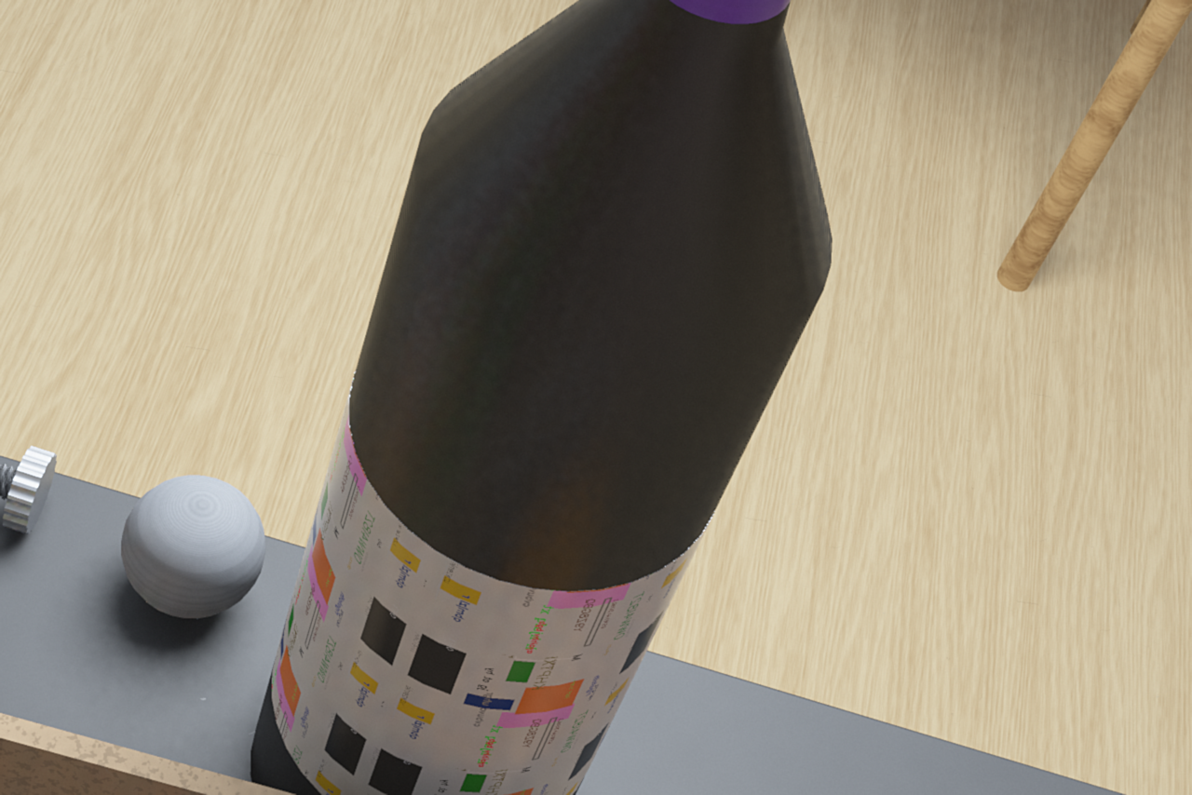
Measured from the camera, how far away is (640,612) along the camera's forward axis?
538mm

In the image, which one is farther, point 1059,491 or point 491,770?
point 1059,491

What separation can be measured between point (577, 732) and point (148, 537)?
0.470ft

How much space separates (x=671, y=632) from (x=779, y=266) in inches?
45.20

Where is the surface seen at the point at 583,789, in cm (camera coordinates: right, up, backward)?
(-0.4, -11.0, -66.8)

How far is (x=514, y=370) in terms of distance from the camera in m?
0.466

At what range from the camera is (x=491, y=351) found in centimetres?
46.6

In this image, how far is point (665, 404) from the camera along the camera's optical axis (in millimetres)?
468

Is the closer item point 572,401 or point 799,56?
point 572,401

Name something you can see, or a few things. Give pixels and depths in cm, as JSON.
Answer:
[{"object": "ball", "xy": [193, 546], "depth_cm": 64.3}]

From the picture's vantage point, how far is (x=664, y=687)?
69.7 cm

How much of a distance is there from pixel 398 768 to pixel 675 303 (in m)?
0.175

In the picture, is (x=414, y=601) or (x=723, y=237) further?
(x=414, y=601)

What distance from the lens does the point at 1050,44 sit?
2112 mm

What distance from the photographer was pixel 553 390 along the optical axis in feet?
1.527

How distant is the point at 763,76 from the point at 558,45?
1.58 inches

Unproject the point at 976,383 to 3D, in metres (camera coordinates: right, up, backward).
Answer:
(0.292, 0.011, -1.820)

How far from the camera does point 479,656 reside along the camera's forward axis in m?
0.535
